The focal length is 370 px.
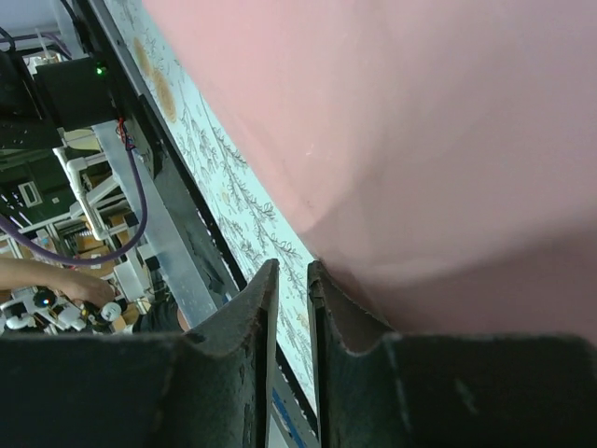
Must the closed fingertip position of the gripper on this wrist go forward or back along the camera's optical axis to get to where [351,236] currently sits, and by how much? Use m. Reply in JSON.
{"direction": "back", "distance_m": 0.020}

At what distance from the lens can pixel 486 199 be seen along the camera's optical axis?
79 millimetres

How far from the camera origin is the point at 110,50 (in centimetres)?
35.1

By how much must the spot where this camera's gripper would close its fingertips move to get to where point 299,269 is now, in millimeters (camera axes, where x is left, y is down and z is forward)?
(-4, 5, 41)

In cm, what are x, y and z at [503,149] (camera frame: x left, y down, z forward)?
(-4.1, -1.5, 7.2)

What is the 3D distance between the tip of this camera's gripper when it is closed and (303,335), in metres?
0.091

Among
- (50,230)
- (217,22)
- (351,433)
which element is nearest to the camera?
(351,433)

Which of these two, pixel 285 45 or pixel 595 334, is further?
pixel 285 45

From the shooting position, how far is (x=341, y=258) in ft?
0.462

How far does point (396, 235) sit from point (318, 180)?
38 mm

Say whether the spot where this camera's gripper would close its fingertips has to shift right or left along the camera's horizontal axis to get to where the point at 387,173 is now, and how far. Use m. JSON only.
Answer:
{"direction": "right", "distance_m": 0.027}

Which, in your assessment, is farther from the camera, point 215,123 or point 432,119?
point 215,123

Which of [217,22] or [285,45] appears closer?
[285,45]

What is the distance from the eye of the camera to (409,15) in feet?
0.253

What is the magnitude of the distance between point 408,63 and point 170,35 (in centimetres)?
16.6

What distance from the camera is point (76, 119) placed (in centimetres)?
34.6

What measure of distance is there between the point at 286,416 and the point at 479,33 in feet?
1.154

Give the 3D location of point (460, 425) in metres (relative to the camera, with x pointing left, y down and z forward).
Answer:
(-0.013, 0.016, 0.029)

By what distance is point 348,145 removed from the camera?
111 millimetres

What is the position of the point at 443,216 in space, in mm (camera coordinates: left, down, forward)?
(-37, -2, 91)

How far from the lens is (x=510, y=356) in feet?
0.106

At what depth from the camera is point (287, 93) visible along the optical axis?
12.7 cm

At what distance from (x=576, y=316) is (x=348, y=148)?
70mm

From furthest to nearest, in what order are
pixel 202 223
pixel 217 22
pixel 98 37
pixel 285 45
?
pixel 98 37
pixel 202 223
pixel 217 22
pixel 285 45

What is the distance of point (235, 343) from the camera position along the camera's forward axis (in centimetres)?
6.9

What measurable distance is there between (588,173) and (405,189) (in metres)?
0.042

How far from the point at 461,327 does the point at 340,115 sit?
0.070 m
